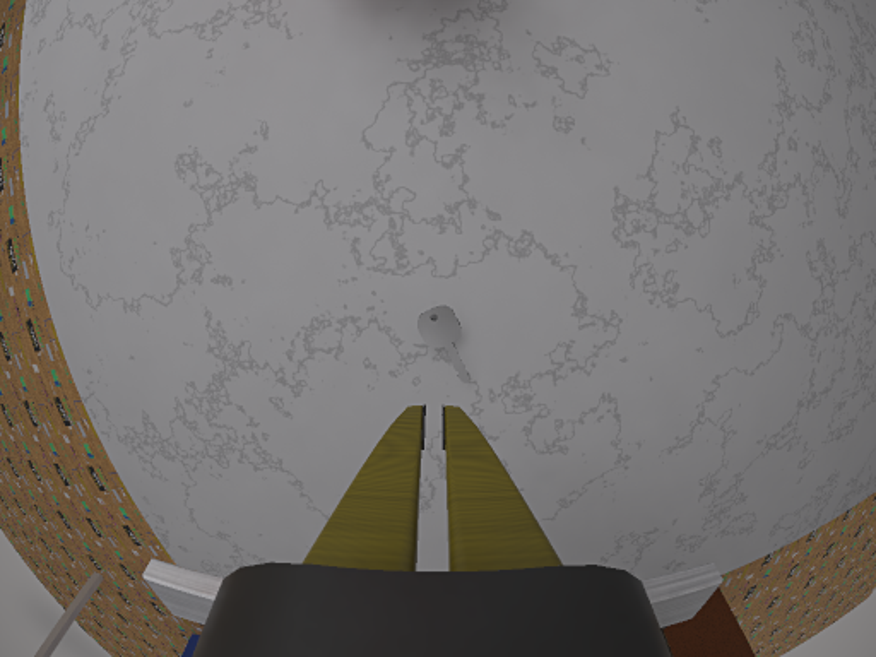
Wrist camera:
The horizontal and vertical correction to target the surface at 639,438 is 14 centimetres right and 8 centimetres down.
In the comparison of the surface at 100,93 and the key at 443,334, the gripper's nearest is the key at 443,334.
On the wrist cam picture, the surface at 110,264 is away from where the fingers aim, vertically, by 4 centimetres up.
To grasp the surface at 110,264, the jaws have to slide left.
